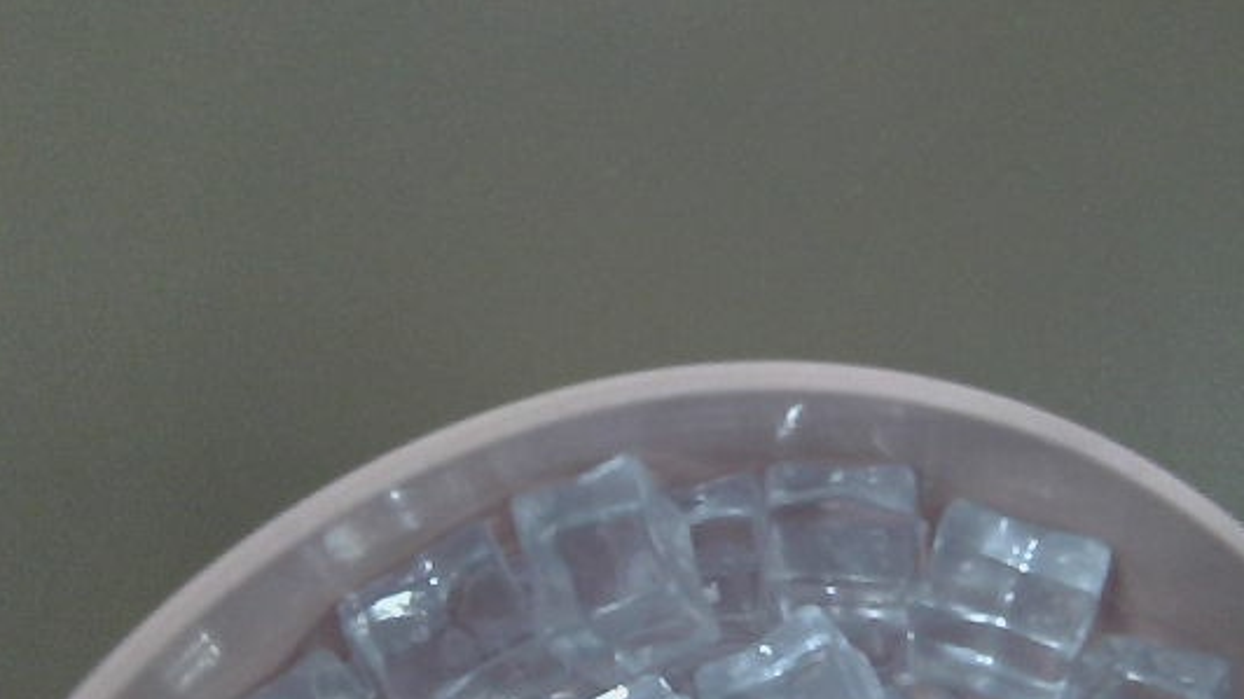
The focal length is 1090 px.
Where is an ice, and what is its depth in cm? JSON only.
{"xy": [620, 599], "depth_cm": 14.9}
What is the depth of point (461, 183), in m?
0.217
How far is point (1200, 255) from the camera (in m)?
0.251
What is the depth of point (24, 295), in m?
0.199
